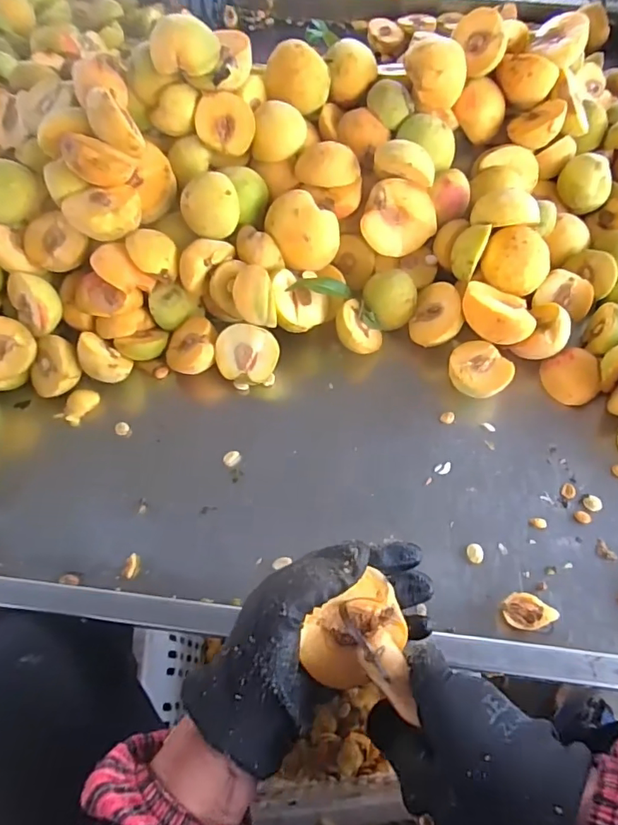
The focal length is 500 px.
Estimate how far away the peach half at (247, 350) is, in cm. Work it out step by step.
Edges: (214, 354), (280, 354)
Physical size ~ 6.9 cm
Apparent size = 280 - 214 = 66 px
Distance from the camera = focal length * physical size / apparent size = 500 * 6.9 / 66 = 52.3 cm
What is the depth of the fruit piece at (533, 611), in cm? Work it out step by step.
Edges: (500, 613), (559, 613)
Physical size ~ 4.9 cm
Apparent size = 559 - 500 = 59 px
Distance from the camera = focal length * physical size / apparent size = 500 * 4.9 / 59 = 41.5 cm
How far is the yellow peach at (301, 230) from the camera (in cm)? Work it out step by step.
Edges: (301, 189), (301, 271)
Physical size ~ 8.7 cm
Apparent size = 271 - 189 = 82 px
Distance from the camera = focal length * physical size / apparent size = 500 * 8.7 / 82 = 53.0 cm
